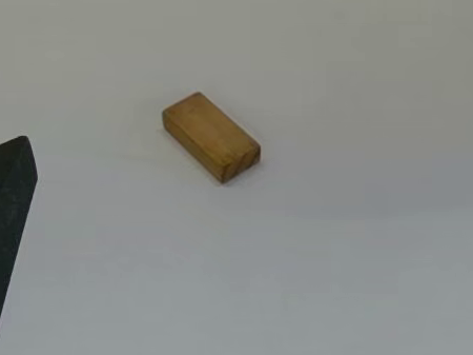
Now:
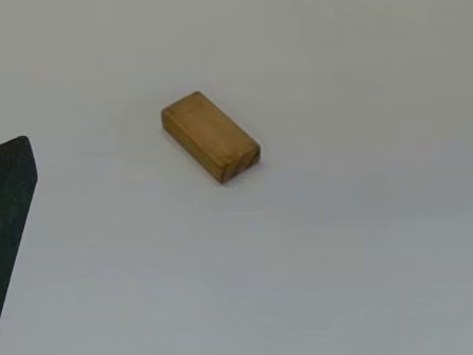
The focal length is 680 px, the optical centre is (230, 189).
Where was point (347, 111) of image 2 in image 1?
[347, 111]
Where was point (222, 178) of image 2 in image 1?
[223, 178]
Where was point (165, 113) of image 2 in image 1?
[166, 113]
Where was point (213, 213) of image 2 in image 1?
[214, 212]
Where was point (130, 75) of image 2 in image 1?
[132, 76]
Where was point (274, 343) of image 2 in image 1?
[275, 342]
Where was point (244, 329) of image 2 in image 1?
[245, 327]
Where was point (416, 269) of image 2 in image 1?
[416, 268]
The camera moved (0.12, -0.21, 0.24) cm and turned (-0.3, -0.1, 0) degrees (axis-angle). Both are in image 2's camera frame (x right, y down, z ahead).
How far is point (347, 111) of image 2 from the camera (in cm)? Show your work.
In image 1: (347, 111)
Lens distortion: small
Without the rotation = (347, 111) rotated by (0.3, 0.1, 0) degrees = (348, 107)
Shift in y = 107 - 111 = -4 px, too small to triangulate
Depth ≈ 43.5 cm
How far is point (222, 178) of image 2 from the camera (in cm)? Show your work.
In image 1: (223, 178)
Lens distortion: small
Without the rotation = (223, 178) rotated by (0.3, 0.1, 0) degrees = (224, 174)
Shift in y = 174 - 178 = -4 px, too small to triangulate
Depth ≈ 38.9 cm
